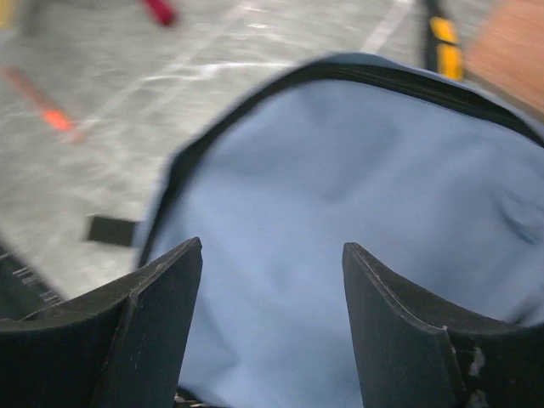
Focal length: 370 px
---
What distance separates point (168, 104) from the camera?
0.360 meters.
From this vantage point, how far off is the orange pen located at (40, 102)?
0.385 meters.
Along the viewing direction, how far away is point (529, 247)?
0.209 meters.
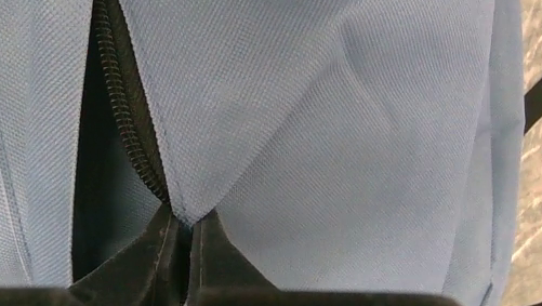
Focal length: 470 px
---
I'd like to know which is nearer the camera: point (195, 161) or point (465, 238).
Point (195, 161).
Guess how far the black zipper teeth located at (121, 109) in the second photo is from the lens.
0.136 meters.
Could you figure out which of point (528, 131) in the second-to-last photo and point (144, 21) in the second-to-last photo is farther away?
Point (144, 21) in the second-to-last photo.
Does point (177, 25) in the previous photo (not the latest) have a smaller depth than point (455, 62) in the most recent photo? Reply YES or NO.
NO.
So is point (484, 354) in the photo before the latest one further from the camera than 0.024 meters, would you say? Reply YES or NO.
YES.
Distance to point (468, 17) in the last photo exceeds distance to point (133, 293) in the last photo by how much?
0.114 meters.
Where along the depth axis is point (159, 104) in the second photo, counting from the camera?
0.136 meters.
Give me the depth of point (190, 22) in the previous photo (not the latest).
0.361 meters.
